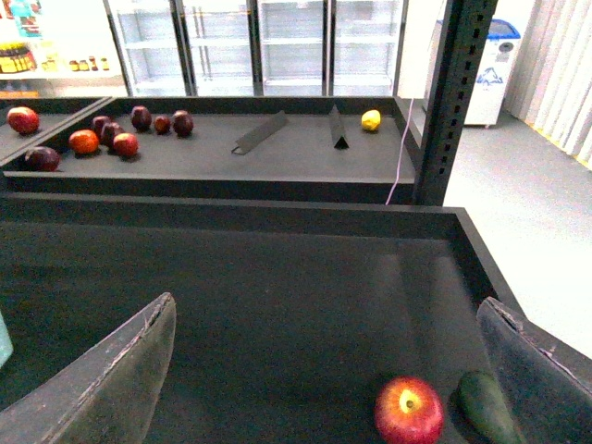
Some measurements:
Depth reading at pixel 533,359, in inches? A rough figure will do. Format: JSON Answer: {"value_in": 3}
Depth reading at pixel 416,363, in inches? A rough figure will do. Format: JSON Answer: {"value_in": 21}
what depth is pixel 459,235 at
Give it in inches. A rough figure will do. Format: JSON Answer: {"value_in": 29}
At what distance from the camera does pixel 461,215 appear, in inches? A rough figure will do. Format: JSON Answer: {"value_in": 30}
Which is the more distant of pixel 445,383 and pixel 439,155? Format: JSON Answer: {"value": "pixel 439,155"}
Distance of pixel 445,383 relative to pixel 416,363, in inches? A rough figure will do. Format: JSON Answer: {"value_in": 2}
